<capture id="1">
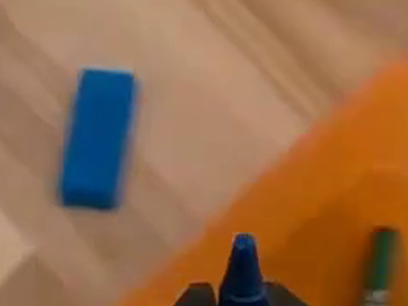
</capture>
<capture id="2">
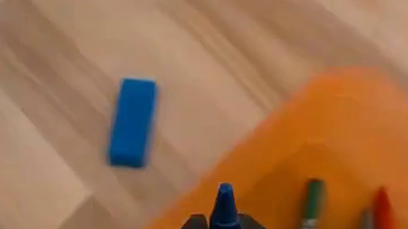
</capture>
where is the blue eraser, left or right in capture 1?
Left
